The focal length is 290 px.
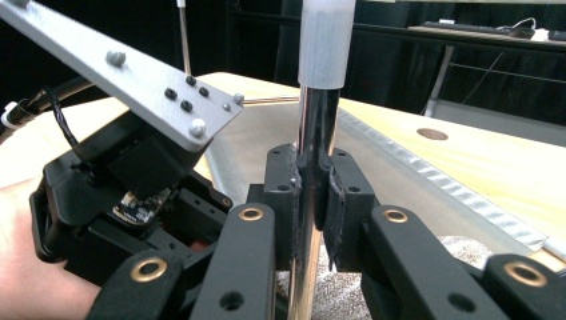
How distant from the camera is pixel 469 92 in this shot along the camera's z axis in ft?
5.272

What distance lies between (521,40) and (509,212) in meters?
1.052

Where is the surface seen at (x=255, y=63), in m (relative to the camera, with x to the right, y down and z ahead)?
(-0.147, -0.537, 1.610)

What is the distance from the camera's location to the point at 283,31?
58.40 inches

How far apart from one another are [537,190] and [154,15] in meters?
1.429

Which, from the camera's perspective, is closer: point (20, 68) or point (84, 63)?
point (84, 63)

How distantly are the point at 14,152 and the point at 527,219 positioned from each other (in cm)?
59.4

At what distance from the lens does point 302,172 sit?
9.3 cm

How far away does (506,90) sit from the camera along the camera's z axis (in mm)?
1547

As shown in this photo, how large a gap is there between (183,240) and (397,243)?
13.1 cm

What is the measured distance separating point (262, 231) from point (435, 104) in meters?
1.781

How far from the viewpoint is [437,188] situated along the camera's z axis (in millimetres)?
337

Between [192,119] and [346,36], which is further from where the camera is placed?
[192,119]

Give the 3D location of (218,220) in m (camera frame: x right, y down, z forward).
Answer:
(-0.035, 0.034, 0.160)

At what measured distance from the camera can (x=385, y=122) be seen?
1.715 feet

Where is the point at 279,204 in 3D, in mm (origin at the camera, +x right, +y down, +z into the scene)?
(-1, 12, 79)

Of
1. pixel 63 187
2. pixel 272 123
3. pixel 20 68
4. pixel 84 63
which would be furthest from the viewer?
pixel 20 68

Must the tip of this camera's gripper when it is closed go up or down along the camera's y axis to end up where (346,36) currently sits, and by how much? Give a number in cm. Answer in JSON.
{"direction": "up", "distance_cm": 4.0}

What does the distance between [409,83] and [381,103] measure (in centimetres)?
23.4

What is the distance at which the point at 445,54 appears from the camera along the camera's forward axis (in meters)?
1.542

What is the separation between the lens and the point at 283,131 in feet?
1.513

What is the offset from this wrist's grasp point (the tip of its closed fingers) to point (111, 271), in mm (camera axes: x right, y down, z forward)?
(-78, 38, 4)

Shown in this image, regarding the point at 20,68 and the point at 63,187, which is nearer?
the point at 63,187

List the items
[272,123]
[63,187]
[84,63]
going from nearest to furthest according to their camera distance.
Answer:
[84,63], [63,187], [272,123]

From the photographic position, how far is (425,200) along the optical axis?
31.4 cm

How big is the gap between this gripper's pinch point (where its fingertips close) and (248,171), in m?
0.242

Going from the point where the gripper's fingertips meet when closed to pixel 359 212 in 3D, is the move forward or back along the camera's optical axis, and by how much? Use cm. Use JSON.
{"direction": "back", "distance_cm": 3.5}
